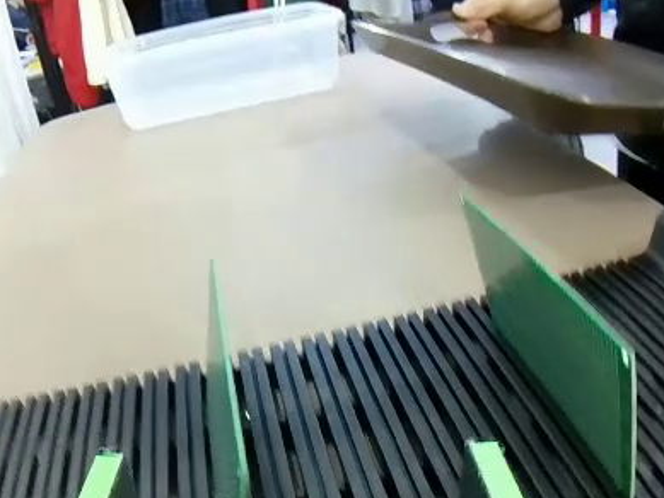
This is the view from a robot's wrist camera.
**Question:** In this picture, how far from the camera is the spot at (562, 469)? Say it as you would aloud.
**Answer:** Two hundred eight millimetres

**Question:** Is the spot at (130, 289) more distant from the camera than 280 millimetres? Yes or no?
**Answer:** Yes

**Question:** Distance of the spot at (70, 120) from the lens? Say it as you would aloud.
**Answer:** Nine hundred nineteen millimetres

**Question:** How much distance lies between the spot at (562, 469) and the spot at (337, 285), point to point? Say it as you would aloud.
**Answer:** One hundred eighty-two millimetres

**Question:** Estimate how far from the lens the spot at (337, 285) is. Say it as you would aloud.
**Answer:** Three hundred fifty-nine millimetres

